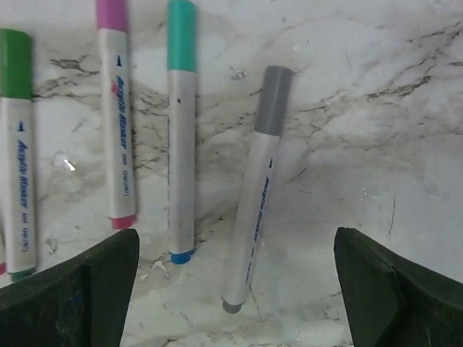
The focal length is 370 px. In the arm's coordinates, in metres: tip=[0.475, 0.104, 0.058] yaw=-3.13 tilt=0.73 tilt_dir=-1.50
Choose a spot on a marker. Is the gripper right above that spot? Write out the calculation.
Marker: pixel (277, 76)
Spot straight below the gripper: (242, 215)
Error right in the image ≈ 0.017 m
Error up in the image ≈ 0.067 m
Image right, in the arm's axes = (cos(yaw), sin(yaw)) = (cos(-3.13), sin(-3.13)) = (-1.000, -0.012)
Image up, in the arm's axes = (-sin(yaw), cos(yaw)) = (0.012, -1.000)
Move = error right · image right + error up · image up = 0.017 · (-1.000, -0.012) + 0.067 · (0.012, -1.000) = (-0.016, -0.067) m
New position = tip + move = (0.475, 0.104) + (-0.016, -0.067) = (0.459, 0.037) m
Distance to move = √((-0.016)² + (-0.067)²) = 0.069 m
Lined up (within 0.02 m)? 0.069 ≥ 0.02, so no
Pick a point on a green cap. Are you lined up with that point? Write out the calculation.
Green cap: pixel (14, 42)
Spot straight below the gripper: (242, 215)
Error right in the image ≈ -0.102 m
Error up in the image ≈ 0.082 m
Image right, in the arm's axes = (cos(yaw), sin(yaw)) = (cos(-3.13), sin(-3.13)) = (-1.000, -0.012)
Image up, in the arm's axes = (-sin(yaw), cos(yaw)) = (0.012, -1.000)
Move = error right · image right + error up · image up = -0.102 · (-1.000, -0.012) + 0.082 · (0.012, -1.000) = (0.103, -0.081) m
New position = tip + move = (0.475, 0.104) + (0.103, -0.081) = (0.578, 0.023) m
Distance to move = √(0.103² + (-0.081)²) = 0.131 m
Lined up (within 0.02 m)? 0.131 ≥ 0.02, so no
